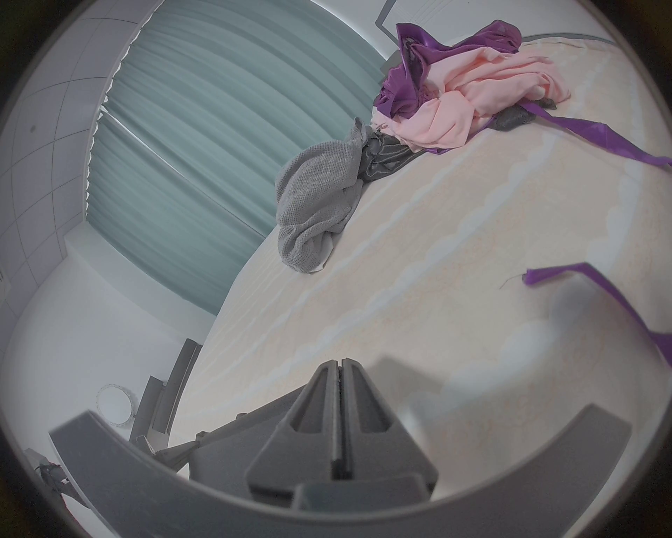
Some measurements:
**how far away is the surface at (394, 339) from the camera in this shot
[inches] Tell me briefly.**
Roughly 4.0 inches.

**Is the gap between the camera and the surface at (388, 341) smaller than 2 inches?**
No.

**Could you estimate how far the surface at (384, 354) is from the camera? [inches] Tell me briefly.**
The surface at (384, 354) sits about 4.0 inches away.

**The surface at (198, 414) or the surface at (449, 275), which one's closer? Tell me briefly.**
The surface at (449, 275) is closer to the camera.

